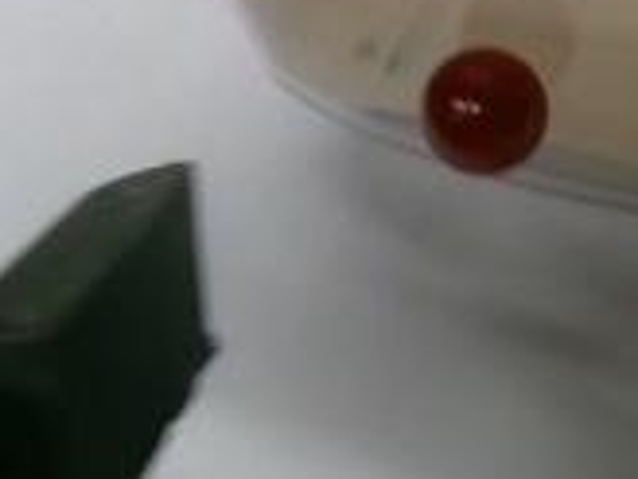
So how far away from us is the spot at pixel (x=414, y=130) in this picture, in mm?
183 millimetres
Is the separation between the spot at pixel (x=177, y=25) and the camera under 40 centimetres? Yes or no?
Yes
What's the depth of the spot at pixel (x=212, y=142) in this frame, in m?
0.204 metres
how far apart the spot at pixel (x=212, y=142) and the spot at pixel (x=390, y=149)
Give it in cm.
4.5 centimetres
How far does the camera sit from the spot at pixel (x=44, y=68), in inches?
9.4 inches
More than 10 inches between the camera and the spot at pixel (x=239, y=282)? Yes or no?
No
